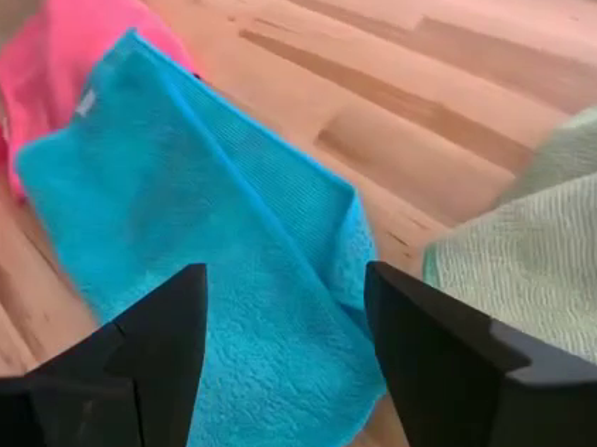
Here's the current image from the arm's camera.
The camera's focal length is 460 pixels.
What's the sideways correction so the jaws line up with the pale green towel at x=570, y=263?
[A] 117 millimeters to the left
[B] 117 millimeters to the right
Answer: B
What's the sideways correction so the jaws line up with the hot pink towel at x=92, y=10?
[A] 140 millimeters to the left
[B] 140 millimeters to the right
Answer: A
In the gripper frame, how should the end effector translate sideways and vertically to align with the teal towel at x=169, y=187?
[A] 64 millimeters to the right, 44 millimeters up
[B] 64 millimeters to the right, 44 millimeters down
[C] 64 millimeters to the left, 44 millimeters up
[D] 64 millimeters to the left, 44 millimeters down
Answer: D
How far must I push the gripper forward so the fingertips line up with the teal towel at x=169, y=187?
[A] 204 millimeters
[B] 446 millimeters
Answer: A
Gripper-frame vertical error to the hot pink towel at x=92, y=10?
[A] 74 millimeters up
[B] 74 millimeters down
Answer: A
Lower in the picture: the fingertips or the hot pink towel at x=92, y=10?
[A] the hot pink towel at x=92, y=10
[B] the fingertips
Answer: B
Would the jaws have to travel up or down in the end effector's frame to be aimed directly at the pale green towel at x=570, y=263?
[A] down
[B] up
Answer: A
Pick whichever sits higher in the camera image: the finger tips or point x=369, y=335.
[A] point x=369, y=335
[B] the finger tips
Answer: B
